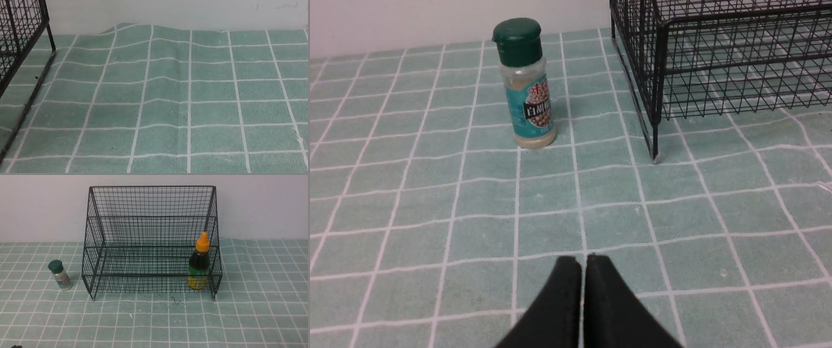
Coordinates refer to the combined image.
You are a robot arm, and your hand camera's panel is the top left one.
**Question:** In this picture, how far from the camera is the surface at <146, 48>, in m?
**Answer:** About 0.54 m.

**Question:** In this picture, how far from the camera is the surface at <278, 68>, in m?
**Answer:** About 0.50 m.

**Question:** In this picture, how far from the camera is the surface at <148, 153>, in m?
**Answer:** About 0.38 m.

**Question:** In this picture, how far from the camera is the surface at <196, 110>, in m?
**Answer:** About 0.43 m.

**Question:** In this picture, how far from the camera is the surface at <70, 43>, in m?
**Answer:** About 0.57 m.

**Question:** In this picture, how far from the camera is the surface at <18, 106>, in m?
**Answer:** About 0.45 m.

